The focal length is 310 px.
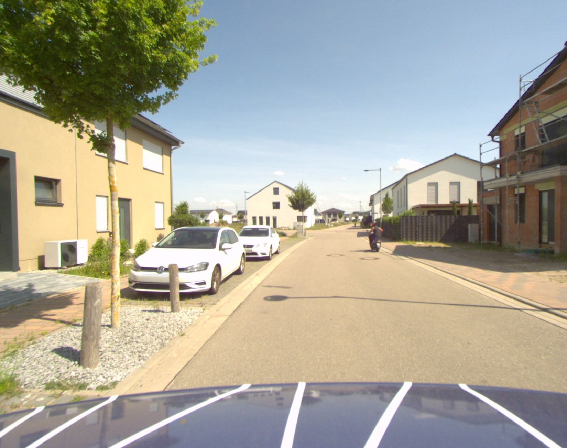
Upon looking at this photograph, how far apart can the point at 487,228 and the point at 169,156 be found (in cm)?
1938

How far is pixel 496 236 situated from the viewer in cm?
1536

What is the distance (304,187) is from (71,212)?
2626cm

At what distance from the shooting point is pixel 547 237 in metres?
12.4

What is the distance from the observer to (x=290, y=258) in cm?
1513

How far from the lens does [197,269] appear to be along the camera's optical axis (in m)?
6.48

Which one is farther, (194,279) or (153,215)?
(153,215)

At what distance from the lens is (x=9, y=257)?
307 inches

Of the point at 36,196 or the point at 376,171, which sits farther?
the point at 376,171

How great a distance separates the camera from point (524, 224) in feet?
45.6

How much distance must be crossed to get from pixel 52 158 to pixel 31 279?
12.4 feet

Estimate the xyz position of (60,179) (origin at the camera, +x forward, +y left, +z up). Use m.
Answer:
(10.40, 6.99, 1.41)

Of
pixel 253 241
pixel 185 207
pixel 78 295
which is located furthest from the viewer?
pixel 185 207

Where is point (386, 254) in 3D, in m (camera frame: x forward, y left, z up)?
(15.19, -5.20, -1.52)

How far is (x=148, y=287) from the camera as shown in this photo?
619cm

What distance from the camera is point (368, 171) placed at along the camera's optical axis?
94.9 ft

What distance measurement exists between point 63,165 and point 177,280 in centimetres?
725

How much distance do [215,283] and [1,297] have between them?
4368 millimetres

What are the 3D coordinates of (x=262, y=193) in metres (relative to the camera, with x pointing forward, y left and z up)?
(62.71, 3.89, 6.15)

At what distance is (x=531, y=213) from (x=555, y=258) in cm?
310

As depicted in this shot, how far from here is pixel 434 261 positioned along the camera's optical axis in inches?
463

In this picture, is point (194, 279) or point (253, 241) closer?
point (194, 279)

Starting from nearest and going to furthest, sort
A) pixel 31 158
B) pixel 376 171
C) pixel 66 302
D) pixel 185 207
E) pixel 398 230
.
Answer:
1. pixel 66 302
2. pixel 31 158
3. pixel 398 230
4. pixel 376 171
5. pixel 185 207
